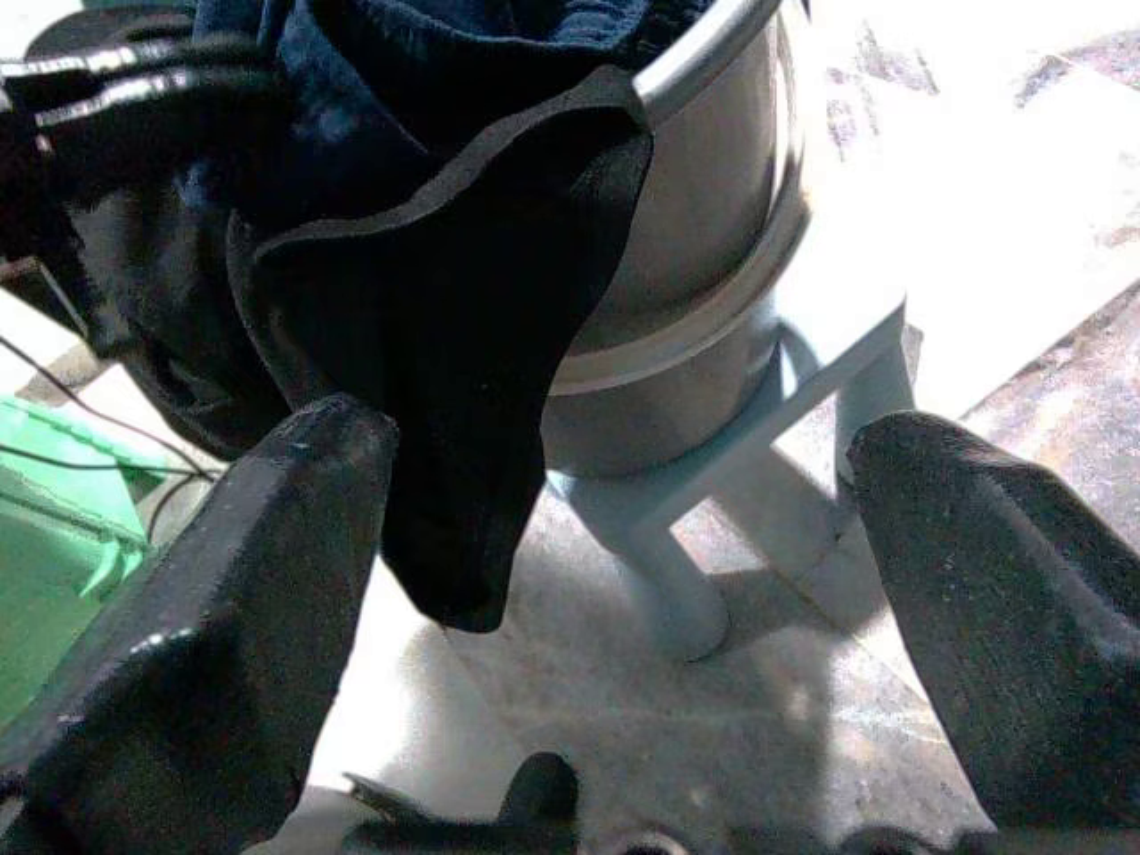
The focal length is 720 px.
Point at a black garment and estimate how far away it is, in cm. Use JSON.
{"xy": [437, 307], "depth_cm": 23.8}
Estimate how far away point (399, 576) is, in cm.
29.3
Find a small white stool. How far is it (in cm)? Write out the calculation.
Pixel: (841, 312)
Edges: (627, 566), (903, 303)
Span in the image = sqrt((903 - 627)^2 + (566 - 303)^2) = 381 px
Physical span ≈ 27.5 cm
Distance from the camera = focal length * physical span / span in the image = 720 * 27.5 / 381 = 52.0 cm
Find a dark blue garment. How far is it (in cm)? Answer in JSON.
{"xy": [398, 81], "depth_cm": 24.0}
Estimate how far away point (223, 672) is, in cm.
6.0
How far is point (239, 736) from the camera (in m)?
0.063
